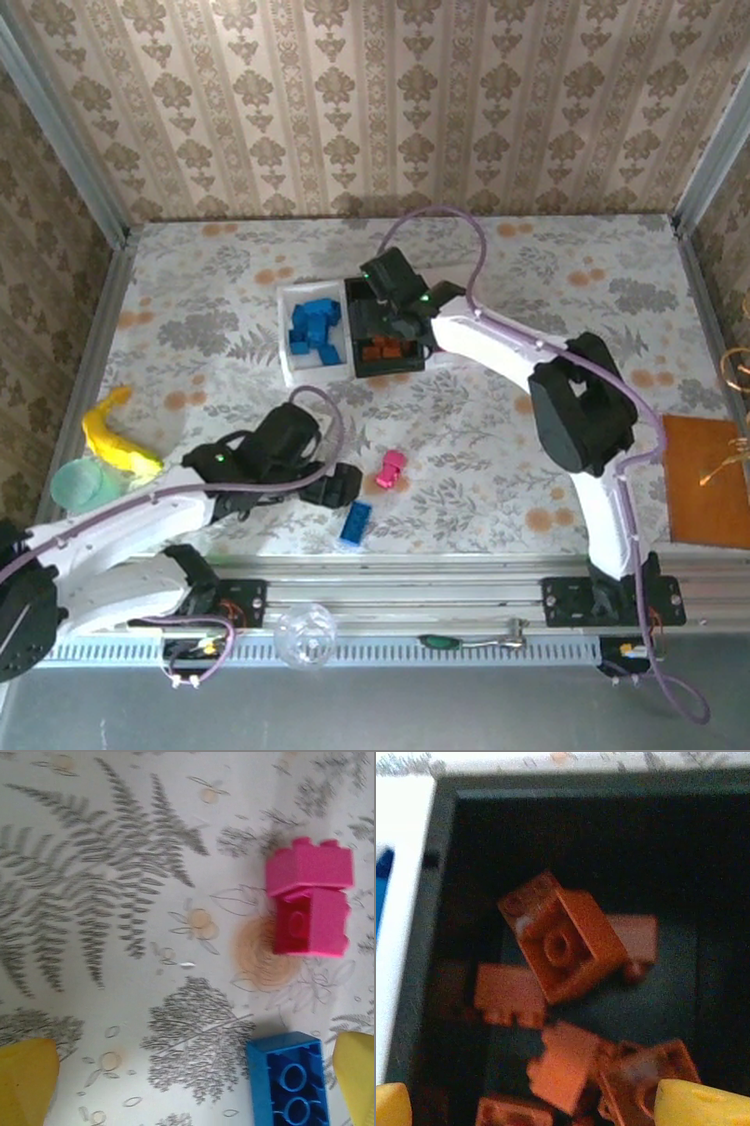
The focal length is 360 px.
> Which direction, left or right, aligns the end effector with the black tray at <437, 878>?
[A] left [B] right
A
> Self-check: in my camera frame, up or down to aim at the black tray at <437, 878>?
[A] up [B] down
A
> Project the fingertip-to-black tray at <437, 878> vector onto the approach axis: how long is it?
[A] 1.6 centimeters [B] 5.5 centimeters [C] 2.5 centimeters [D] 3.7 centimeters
B
